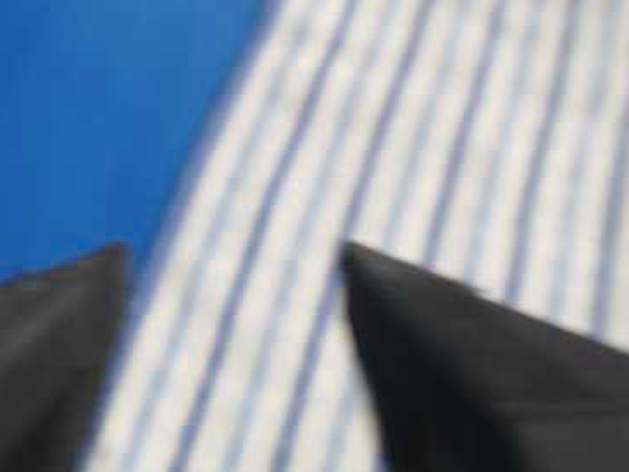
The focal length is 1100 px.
Query: depth from camera for the blue towel near (x=500, y=145)
[metres] Return JSON.
Result: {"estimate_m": 0.388}
Query: What's the z-distance of the spot at (x=147, y=412) from the camera in metres? Return JSON.
Result: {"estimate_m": 0.319}
Query: Give me the range from the camera to the spot at (x=316, y=333). [metres] Return JSON.
Result: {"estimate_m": 0.339}
Query: Tell me the distance from the viewpoint to the spot at (x=249, y=455). [metres] Return JSON.
Result: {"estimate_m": 0.315}
Query: What's the distance from my viewpoint to the spot at (x=622, y=107) in metres? Return JSON.
Result: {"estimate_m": 0.401}
